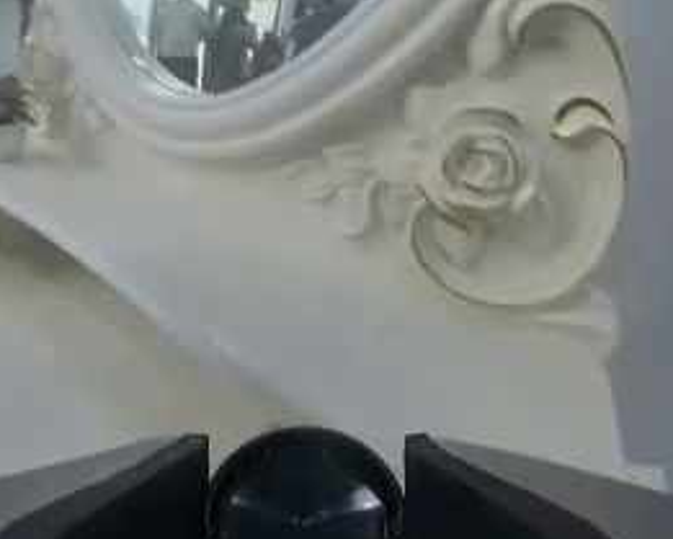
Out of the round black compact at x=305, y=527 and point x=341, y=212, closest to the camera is the round black compact at x=305, y=527.
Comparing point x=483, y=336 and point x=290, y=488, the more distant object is point x=483, y=336.
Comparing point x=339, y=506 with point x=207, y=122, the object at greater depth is point x=207, y=122.
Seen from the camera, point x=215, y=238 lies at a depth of 31.0 cm.
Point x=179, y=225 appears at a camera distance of 31.8 cm.
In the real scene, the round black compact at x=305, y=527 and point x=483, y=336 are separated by 18.3 cm, point to point.
